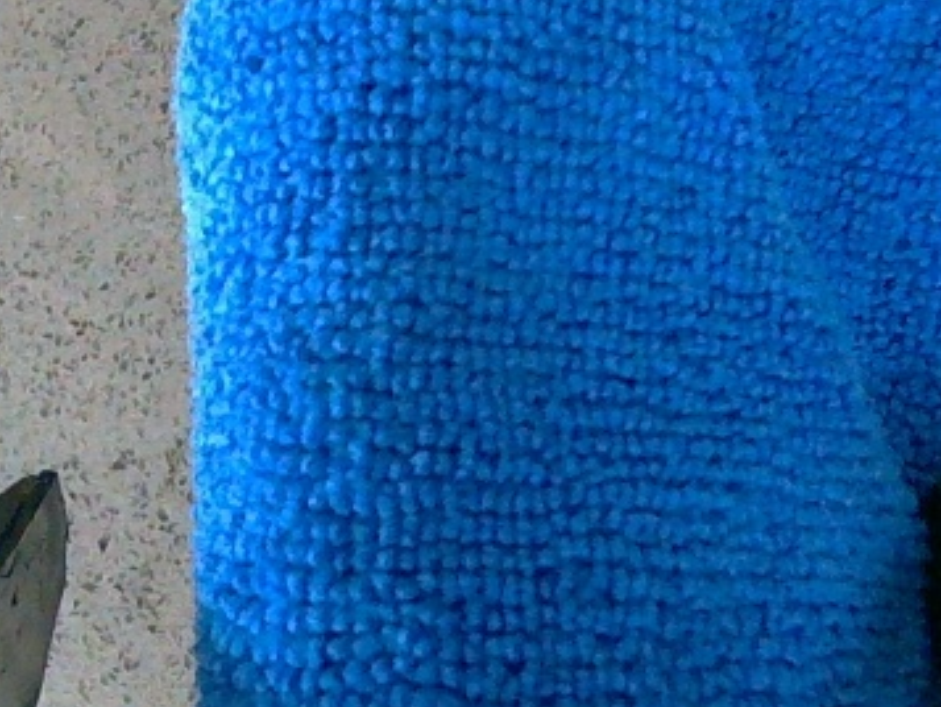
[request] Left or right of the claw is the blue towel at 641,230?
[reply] right
